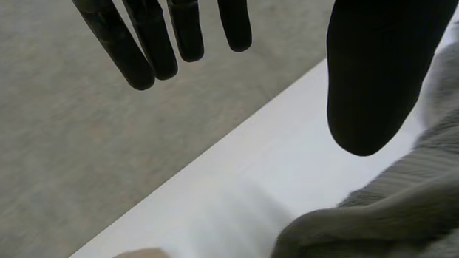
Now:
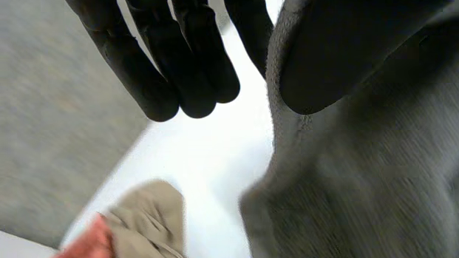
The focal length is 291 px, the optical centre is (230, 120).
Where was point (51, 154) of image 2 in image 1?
[60, 182]
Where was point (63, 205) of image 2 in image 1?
[53, 243]
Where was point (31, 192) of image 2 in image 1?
[25, 218]
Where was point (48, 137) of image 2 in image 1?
[64, 162]
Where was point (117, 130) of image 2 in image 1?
[137, 173]
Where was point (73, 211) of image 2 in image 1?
[62, 252]
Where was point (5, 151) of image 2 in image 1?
[16, 166]
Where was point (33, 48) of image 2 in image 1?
[81, 69]
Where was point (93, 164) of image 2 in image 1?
[100, 204]
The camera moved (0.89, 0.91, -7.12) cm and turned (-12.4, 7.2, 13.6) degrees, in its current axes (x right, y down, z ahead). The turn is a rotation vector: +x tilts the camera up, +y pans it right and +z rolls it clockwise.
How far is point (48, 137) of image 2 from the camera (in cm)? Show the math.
In image 1: (64, 162)
Lens distortion: small
With the camera's turn undone = (64, 162) rotated by (12.4, -7.2, -13.6) degrees = (25, 145)
Parallax in x = 25 - 48 = -23 px
Pixels from centre = 25 - 230 = -205 px
Depth = (focal length * move right - pixels from centre * move ahead) / parallax = (291 * 0.89 - (-205) * (-7.12)) / (-23) = (258.99 - 1459.6) / (-23) = -1200.61 / (-23) = 52.2 cm
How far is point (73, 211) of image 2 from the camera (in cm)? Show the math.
In image 1: (62, 252)
Lens distortion: small
With the camera's turn undone = (62, 252) rotated by (12.4, -7.2, -13.6) degrees = (56, 228)
Parallax in x = 56 - 73 = -17 px
Pixels from centre = 56 - 230 = -174 px
Depth = (focal length * move right - pixels from centre * move ahead) / parallax = (291 * 0.89 - (-174) * (-7.12)) / (-17) = (258.99 - 1238.88) / (-17) = -979.89 / (-17) = 57.6 cm
